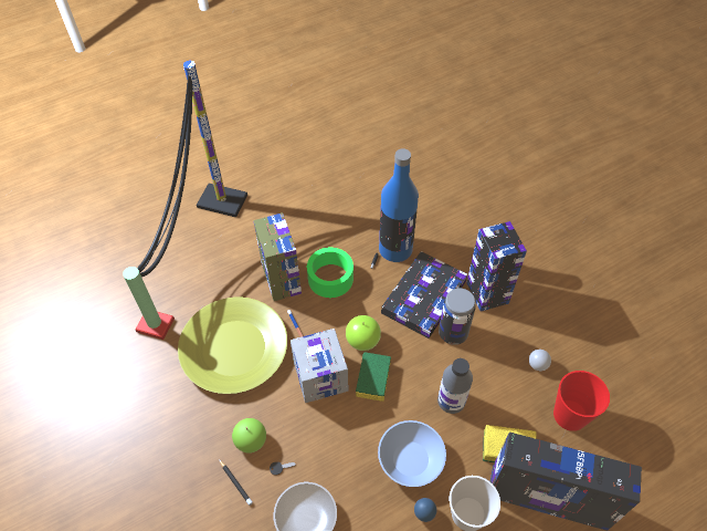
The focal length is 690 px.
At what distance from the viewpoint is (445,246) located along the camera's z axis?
1.570m

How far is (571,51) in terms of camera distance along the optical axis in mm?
1959

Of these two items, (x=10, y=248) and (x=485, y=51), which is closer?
(x=10, y=248)

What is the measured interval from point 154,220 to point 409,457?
0.800 m

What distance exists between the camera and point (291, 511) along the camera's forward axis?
1.232m

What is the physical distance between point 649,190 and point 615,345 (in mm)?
450

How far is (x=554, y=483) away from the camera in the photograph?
1.113 meters

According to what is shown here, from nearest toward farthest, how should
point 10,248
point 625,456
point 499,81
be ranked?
1. point 625,456
2. point 10,248
3. point 499,81

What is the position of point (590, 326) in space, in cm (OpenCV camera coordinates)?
(49.4, 12.8, 144.9)

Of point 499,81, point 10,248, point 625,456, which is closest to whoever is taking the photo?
point 625,456

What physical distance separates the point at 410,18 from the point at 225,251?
37.93 inches

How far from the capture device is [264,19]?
2049mm

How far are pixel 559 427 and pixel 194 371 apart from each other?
71.6cm

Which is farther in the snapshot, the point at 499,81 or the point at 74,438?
the point at 499,81

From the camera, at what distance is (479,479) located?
3.910 ft

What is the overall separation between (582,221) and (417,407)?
0.613 metres

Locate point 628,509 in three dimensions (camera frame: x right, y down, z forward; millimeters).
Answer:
(439, 390, 1111)

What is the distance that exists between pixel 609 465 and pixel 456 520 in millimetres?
267

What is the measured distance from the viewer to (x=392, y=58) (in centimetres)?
194.6

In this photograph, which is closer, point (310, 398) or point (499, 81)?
point (310, 398)

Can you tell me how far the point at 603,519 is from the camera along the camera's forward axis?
1175 mm

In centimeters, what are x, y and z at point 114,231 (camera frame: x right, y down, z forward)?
(-55.0, -7.8, 159.8)

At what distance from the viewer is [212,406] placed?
1.351 meters
